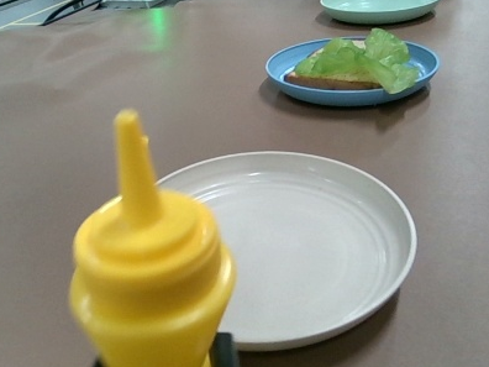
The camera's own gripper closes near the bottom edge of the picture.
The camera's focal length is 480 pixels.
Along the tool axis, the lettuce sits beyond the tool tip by fourteen inches.
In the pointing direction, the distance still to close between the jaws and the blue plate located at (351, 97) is fourteen inches.
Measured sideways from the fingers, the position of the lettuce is eight inches to the right.
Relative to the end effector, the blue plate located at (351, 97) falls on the right.
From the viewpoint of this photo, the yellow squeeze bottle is four inches away.
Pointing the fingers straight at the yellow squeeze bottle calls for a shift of zero inches to the left and two inches up.
